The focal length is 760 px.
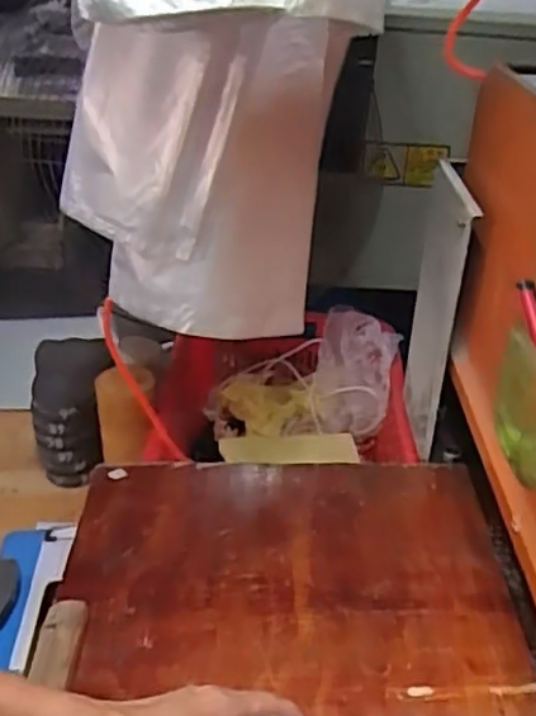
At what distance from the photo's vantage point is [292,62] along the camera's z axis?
662 mm

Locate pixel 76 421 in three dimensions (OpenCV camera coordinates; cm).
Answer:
(-26.7, 8.9, 108.8)

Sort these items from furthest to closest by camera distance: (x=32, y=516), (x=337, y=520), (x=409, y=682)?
1. (x=32, y=516)
2. (x=337, y=520)
3. (x=409, y=682)

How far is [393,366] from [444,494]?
0.34 m

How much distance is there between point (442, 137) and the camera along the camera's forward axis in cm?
142.6

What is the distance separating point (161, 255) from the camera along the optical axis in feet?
2.16

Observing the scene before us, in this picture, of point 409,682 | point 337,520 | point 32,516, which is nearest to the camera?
point 409,682

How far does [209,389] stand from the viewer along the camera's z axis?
4.308 feet

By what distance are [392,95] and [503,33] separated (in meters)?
0.21

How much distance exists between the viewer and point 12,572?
98.3 centimetres

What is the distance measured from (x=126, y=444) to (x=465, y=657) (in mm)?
542

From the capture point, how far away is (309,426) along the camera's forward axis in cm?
124.5

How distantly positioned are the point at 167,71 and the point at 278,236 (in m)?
0.17

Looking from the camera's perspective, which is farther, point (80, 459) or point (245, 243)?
point (80, 459)

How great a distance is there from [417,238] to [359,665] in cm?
95.0

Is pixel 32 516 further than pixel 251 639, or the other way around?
pixel 32 516

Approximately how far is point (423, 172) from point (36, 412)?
0.80 meters

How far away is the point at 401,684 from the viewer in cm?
63.3

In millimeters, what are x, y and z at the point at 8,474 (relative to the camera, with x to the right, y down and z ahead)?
(-393, 177, 1184)

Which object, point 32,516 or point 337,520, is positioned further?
point 32,516

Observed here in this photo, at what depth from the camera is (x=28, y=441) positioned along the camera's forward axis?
125.3 cm

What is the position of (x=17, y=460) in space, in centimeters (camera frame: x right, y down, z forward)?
(-40.2, 16.5, 125.3)

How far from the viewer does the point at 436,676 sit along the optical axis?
0.64 meters
